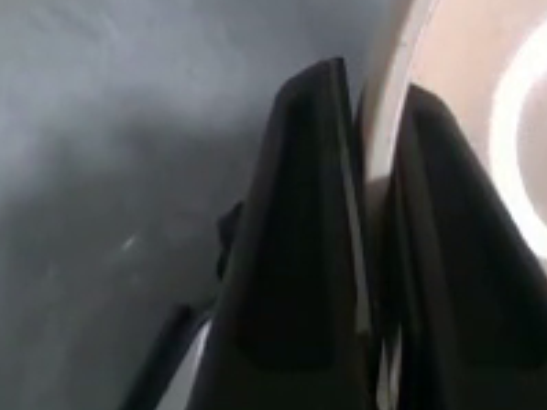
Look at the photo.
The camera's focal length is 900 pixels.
Where along the depth axis is the point at (144, 50), counting from the camera? Use a full sentence.
Answer: The distance between the lens and the point at (144, 50) is 721 mm.
Estimate depth: the point at (188, 114). Use a full sentence.
Answer: Seen from the camera, the point at (188, 114) lies at a depth of 737 mm.
Estimate the distance from the camera to the point at (12, 383). Use a full sentence.
Answer: Seen from the camera, the point at (12, 383) lies at a depth of 719 mm.
Quick one: depth of the point at (59, 78)? Use a full sentence.
Answer: The estimated depth of the point at (59, 78) from the camera is 701 mm.
How far back from the lens is the point at (105, 61)? Use a full sentence.
Answer: The distance from the camera to the point at (105, 61) is 712 mm.
Determine the distance from the point at (12, 383) to the point at (59, 78). Use a full sentence.
Answer: The estimated distance from the point at (59, 78) to the point at (12, 383) is 244 mm.
